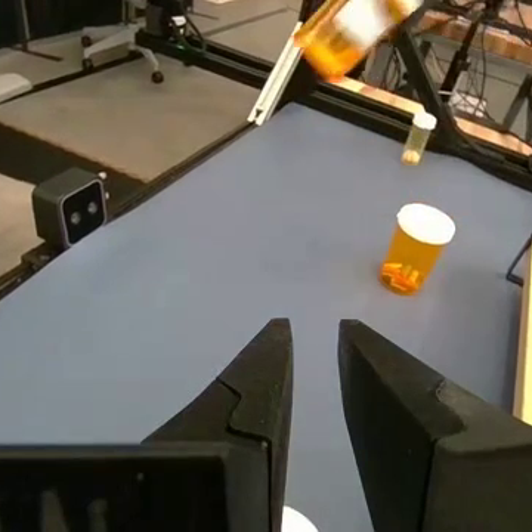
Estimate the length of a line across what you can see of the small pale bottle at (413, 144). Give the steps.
True span ≈ 6.4 cm
Opposite edges: (406, 162), (428, 112)
Apparent span = √((428 - 406)² + (162 - 112)²) = 55 px
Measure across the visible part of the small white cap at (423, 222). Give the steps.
True span ≈ 4.6 cm
Opposite edges: (399, 210), (452, 237)
Apparent span = √((452 - 399)² + (237 - 210)²) = 59 px
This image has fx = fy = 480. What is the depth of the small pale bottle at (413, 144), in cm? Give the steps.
Distance from the camera = focal length · true span / apparent span = 480 · 6.4 / 55 = 55.9 cm
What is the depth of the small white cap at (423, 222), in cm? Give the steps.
Distance from the camera = focal length · true span / apparent span = 480 · 4.6 / 59 = 37.4 cm
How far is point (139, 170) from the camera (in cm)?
201.4
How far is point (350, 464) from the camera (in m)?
0.30
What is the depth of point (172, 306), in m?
0.36
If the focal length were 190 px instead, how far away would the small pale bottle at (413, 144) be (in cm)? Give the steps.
Distance from the camera = focal length · true span / apparent span = 190 · 6.4 / 55 = 22.1 cm
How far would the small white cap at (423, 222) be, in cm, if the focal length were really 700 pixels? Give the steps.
Distance from the camera = focal length · true span / apparent span = 700 · 4.6 / 59 = 54.6 cm
